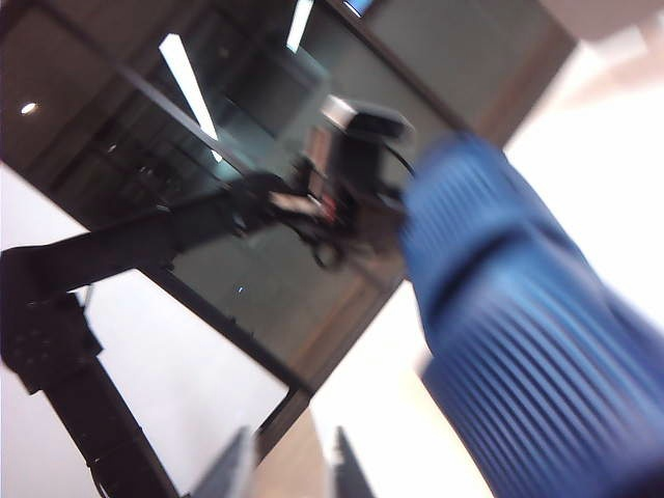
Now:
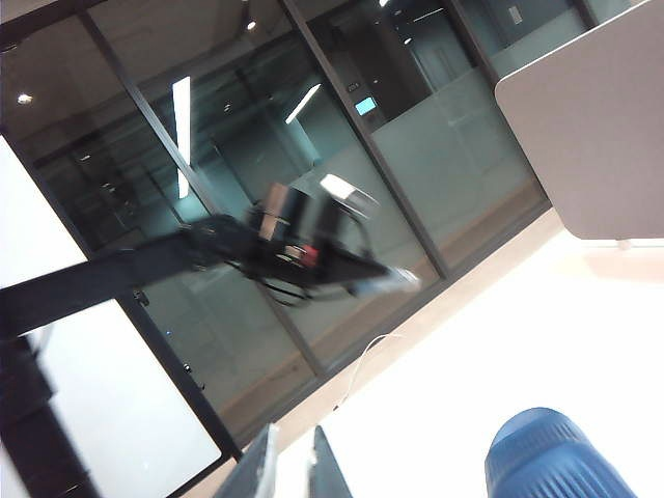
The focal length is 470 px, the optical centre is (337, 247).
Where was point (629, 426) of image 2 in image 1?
out of view
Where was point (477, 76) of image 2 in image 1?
out of view
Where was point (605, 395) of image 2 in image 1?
[650, 226]
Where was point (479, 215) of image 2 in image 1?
[512, 83]
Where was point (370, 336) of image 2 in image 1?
hidden
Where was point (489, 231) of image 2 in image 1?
[526, 98]
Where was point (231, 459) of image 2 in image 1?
[300, 390]
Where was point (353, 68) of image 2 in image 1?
out of view
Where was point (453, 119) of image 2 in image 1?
out of view
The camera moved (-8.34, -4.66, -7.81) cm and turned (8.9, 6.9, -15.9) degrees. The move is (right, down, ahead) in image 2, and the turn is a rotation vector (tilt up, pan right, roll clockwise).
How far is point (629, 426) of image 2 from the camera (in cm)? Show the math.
Match in image 1: out of view, so can't triangulate
Estimated depth ≈ 48.0 cm
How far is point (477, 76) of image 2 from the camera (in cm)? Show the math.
Match in image 1: out of view, so can't triangulate
Estimated depth ≈ 335.3 cm
